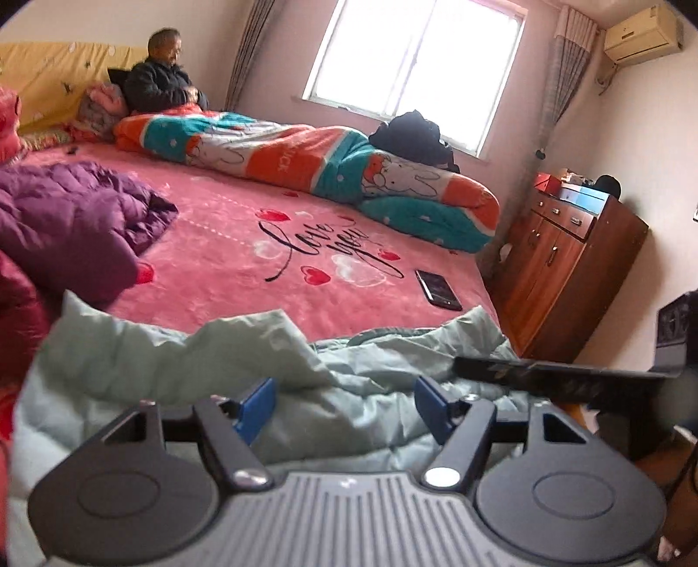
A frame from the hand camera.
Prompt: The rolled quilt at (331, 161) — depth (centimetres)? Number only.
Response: 90.7

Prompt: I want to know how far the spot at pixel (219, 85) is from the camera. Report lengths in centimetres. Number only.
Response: 210.2

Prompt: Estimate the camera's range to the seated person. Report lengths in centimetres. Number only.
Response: 106.5

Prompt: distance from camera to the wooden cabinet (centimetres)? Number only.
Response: 123.9

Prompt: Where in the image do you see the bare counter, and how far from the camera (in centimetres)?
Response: Not in view

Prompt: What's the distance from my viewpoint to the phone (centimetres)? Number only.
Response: 57.2

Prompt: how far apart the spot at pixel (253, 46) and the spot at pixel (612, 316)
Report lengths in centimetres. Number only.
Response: 305.3

